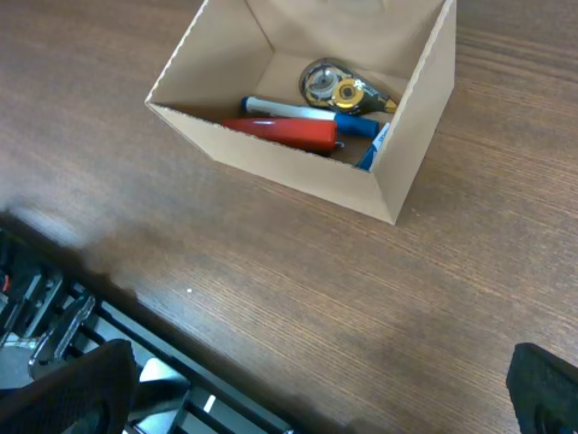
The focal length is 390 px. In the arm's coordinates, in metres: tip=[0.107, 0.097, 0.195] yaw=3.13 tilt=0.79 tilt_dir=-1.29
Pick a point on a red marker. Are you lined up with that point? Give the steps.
Red marker: pixel (307, 134)
Where the gripper would land, going straight down: (403, 350)
Offset right in the picture: about -0.066 m
Offset up in the picture: about 0.168 m
Picture right, in the arm's axes = (cos(yaw), sin(yaw)) = (cos(3.13), sin(3.13)) = (-1.000, 0.012)
Picture up, in the arm's axes = (-sin(yaw), cos(yaw)) = (-0.012, -1.000)
Move = offset right * picture right + offset up * picture up = -0.066 * (-1.000, 0.012) + 0.168 * (-0.012, -1.000) = (0.064, -0.169) m
Goal = tip + move = (0.107, 0.097) + (0.064, -0.169) = (0.171, -0.072) m
Distance to move = sqrt(0.064^2 + (-0.169)^2) = 0.181 m
Lined up (within 0.02 m)? 0.181 >= 0.02, so no
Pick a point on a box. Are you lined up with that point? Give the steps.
Box: pixel (253, 40)
Where the gripper would land, going straight down: (403, 350)
Offset right in the picture: about -0.121 m
Offset up in the picture: about 0.276 m
Picture right, in the arm's axes = (cos(yaw), sin(yaw)) = (cos(3.13), sin(3.13)) = (-1.000, 0.012)
Picture up, in the arm's axes = (-sin(yaw), cos(yaw)) = (-0.012, -1.000)
Move = offset right * picture right + offset up * picture up = -0.121 * (-1.000, 0.012) + 0.276 * (-0.012, -1.000) = (0.118, -0.277) m
Goal = tip + move = (0.107, 0.097) + (0.118, -0.277) = (0.225, -0.180) m
Distance to move = sqrt(0.118^2 + (-0.277)^2) = 0.301 m
Lined up (within 0.02 m)? 0.301 >= 0.02, so no
